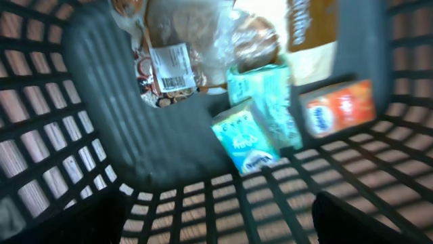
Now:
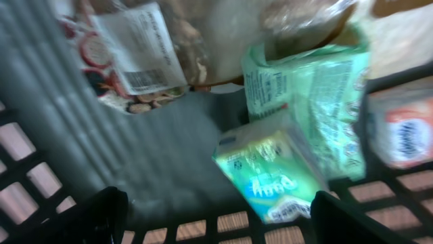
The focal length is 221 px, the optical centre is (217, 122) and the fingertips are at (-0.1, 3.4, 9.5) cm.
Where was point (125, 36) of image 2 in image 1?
[166, 58]
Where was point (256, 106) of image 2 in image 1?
[234, 97]
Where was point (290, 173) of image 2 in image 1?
[254, 133]
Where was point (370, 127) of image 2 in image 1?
[302, 115]
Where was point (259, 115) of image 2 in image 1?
[236, 103]
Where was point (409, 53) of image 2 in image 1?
[314, 72]
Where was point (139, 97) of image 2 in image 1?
[166, 94]
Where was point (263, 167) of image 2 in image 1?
[239, 129]
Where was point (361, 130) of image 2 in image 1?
[296, 116]
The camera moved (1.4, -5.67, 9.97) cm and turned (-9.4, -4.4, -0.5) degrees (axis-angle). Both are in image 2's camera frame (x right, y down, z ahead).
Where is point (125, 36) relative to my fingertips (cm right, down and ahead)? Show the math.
Same point in image 1: (166, 58)
Lens distortion: small
Without the rotation = (166, 58) rotated by (9.4, 4.4, 0.5) degrees = (182, 17)
Parallax in x = 182 - 125 = 57 px
Pixels from centre = 182 - 217 = -35 px
Depth = (focal length × move right - pixels from centre × move ahead) / parallax = (221 × 1.4 - (-35) × 9.97) / 57 = (309.4 - (-348.95)) / 57 = 658.35 / 57 = 11.6 cm
Right of the camera = (x - centre x) × depth / focal length = (125 - 217) × 11.6 / 221 = -4.8 cm
Down from the camera = (y - centre y) × depth / focal length = (36 - 122) × 11.6 / 221 = -4.5 cm
From the fingertips = (right, down, depth) - fingertips = (-4.8, -4.5, 11.6) - (-0.1, 3.4, 9.5) = (-4.7, -7.9, 2.1) cm
If I closed now, would that point be between the fingertips? no
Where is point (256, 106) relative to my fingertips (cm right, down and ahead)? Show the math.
Same point in image 1: (234, 97)
Lens distortion: small
Without the rotation = (234, 97) rotated by (9.4, 4.4, 0.5) degrees = (252, 59)
Parallax in y = 59 - 106 = -47 px
Pixels from centre = 59 - 122 = -63 px
Depth = (focal length × move down - pixels from centre × move ahead) / parallax = (221 × (-5.67) - (-63) × 9.97) / (-47) = (-1253.07 - (-628.11)) / (-47) = -624.96 / (-47) = 13.3 cm
Right of the camera = (x - centre x) × depth / focal length = (256 - 217) × 13.3 / 221 = 2.3 cm
Down from the camera = (y - centre y) × depth / focal length = (106 - 122) × 13.3 / 221 = -1.0 cm
From the fingertips = (right, down, depth) - fingertips = (2.3, -1.0, 13.3) - (-0.1, 3.4, 9.5) = (2.4, -4.4, 3.8) cm
If I closed now, would that point be between the fingertips? no
